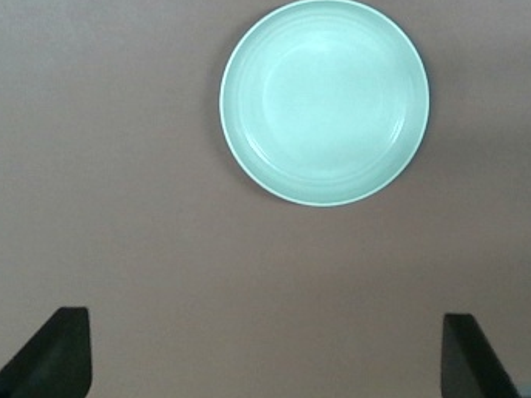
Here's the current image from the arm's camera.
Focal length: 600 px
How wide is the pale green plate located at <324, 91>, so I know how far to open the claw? Measured across, the pale green plate located at <324, 91> comes to 18.2 cm.
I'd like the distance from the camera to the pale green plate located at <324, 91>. In this image, the depth of the pale green plate located at <324, 91> is roughly 53.2 cm.
